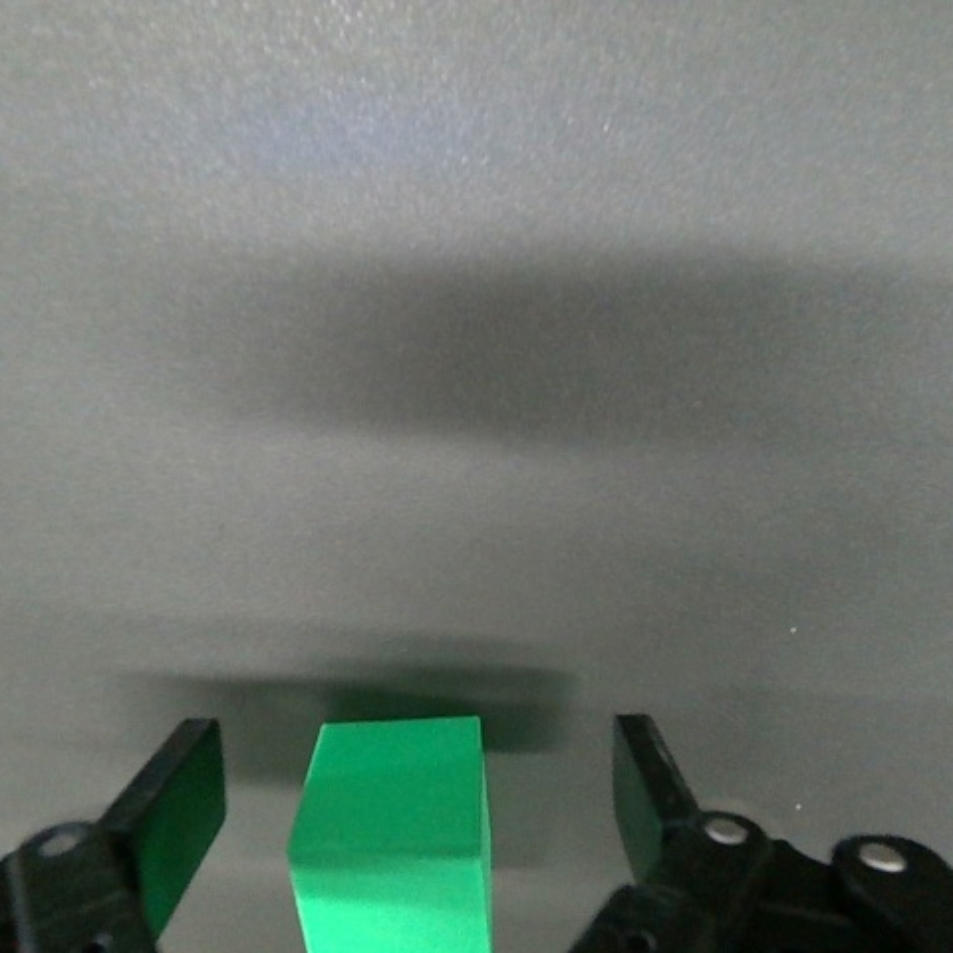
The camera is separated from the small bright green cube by 5 inches.
